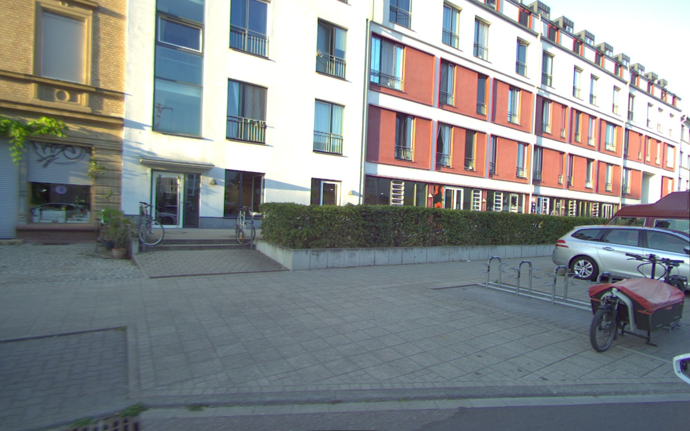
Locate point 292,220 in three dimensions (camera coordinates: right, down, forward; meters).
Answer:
(-1.41, 0.06, 9.05)

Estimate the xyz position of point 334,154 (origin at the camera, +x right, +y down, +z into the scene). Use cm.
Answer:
(-62, -291, 1696)

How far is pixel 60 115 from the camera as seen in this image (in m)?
11.5

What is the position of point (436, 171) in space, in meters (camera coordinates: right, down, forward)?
(5.24, -2.65, 20.79)

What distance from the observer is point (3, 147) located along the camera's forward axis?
11.0 m

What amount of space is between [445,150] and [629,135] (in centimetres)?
2599

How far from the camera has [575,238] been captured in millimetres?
9613

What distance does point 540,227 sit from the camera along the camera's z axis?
1466 cm

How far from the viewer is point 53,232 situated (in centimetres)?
1151

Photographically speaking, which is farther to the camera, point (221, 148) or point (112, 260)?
point (221, 148)

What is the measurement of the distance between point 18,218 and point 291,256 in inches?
370

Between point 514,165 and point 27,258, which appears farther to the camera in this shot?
point 514,165

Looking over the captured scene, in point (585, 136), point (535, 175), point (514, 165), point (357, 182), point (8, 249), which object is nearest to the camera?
point (8, 249)

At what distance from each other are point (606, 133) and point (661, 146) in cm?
1321

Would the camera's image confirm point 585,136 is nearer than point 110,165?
No

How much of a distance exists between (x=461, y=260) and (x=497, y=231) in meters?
2.61

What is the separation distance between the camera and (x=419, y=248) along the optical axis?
10.9 m

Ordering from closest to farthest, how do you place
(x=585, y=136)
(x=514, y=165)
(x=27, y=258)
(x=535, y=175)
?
(x=27, y=258) → (x=514, y=165) → (x=535, y=175) → (x=585, y=136)

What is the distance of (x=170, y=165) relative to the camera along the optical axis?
13.2m

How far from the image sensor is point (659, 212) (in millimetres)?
10184

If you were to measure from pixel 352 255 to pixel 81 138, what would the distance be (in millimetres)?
9996

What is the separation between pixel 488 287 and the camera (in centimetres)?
762

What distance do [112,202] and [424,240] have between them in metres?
10.8
